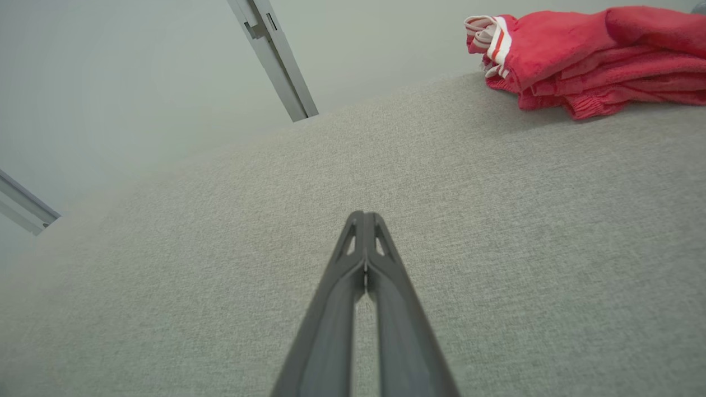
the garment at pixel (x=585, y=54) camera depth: 181 millimeters.
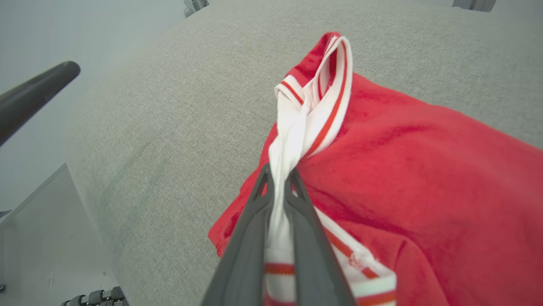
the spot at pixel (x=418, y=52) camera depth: 200 millimeters.
